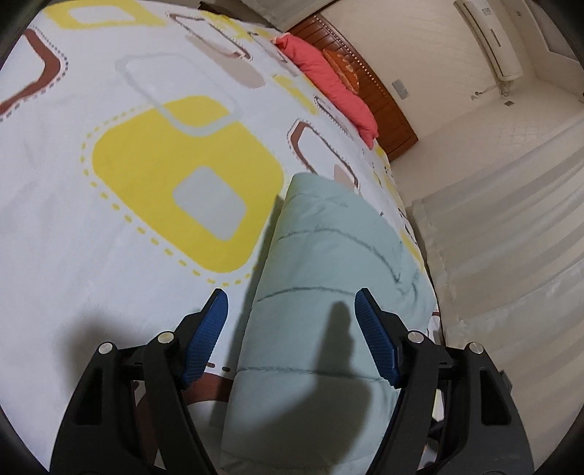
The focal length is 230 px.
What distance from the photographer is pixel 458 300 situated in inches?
27.50

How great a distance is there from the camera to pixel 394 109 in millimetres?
1469

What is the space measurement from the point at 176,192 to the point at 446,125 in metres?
2.132

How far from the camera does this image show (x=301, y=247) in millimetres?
169

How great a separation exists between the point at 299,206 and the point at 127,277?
147mm

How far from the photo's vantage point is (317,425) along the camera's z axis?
0.087 meters

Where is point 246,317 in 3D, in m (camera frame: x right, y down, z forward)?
(-0.036, 0.061, 0.167)

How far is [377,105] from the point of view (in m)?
1.466

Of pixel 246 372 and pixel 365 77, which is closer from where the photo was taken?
pixel 246 372

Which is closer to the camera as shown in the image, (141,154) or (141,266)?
(141,266)

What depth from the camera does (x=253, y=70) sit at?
43.1 centimetres

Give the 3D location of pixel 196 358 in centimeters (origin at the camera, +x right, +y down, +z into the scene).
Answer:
(-3.6, 4.6, 7.2)

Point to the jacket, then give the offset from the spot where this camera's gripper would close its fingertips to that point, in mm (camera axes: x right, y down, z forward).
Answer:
(329,292), offset (24, 0, 12)

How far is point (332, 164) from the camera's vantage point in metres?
0.512

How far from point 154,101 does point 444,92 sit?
2084 mm

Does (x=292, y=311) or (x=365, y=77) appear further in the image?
(x=365, y=77)

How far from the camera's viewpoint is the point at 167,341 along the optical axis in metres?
0.068

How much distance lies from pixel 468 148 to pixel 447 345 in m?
1.300
